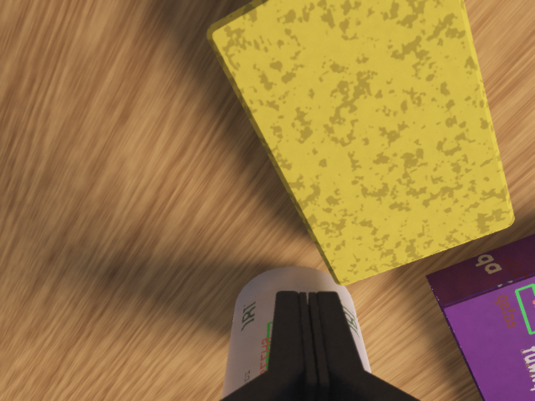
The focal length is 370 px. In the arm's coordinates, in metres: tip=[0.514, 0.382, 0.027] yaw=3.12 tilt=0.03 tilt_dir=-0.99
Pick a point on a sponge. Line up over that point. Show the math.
Sponge: pixel (370, 124)
Going straight down, the gripper lands at: (295, 194)
Offset right in the image ≈ 0.021 m
Offset up in the image ≈ 0.039 m
Image right, in the arm's axes = (cos(yaw), sin(yaw)) = (cos(3.12), sin(3.12)) = (-1.000, 0.022)
Image up, in the arm's axes = (-sin(yaw), cos(yaw)) = (-0.022, -1.000)
Move = offset right × image right + offset up × image up = 0.021 × (-1.000, 0.022) + 0.039 × (-0.022, -1.000) = (-0.022, -0.039) m
New position = tip + move = (0.514, 0.382) + (-0.022, -0.039) = (0.492, 0.343) m
Distance to move = √((-0.022)² + (-0.039)²) = 0.045 m
Lined up before the move (within 0.02 m)? 0.045 ≥ 0.02, so no
